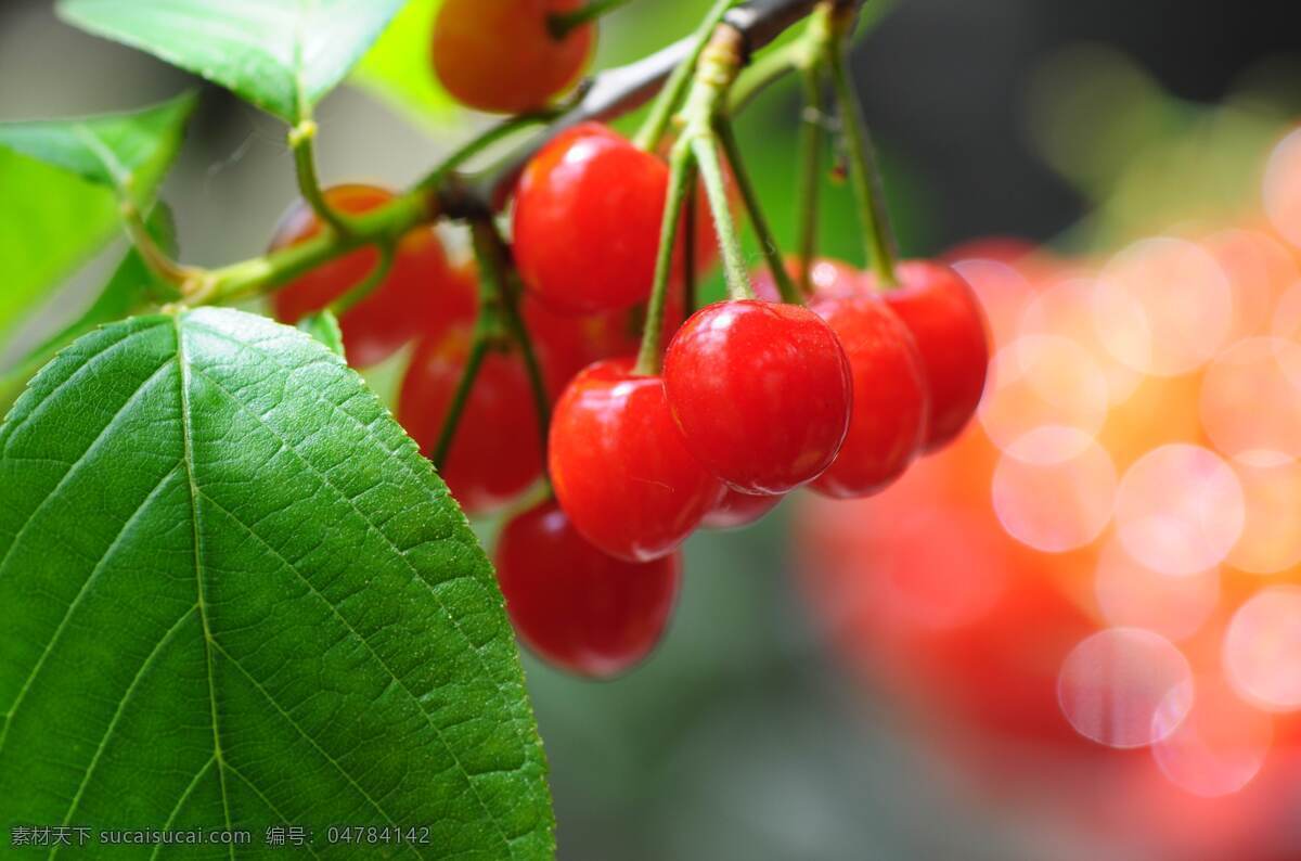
length estimate for the cherry stem seen at 514,320: 0.03 metres.
the green cherry stem seen at 861,158 actual length: 0.03 metres.
closer: the green cherry stem seen at 861,158 or the red cherry seen at 626,464: The red cherry.
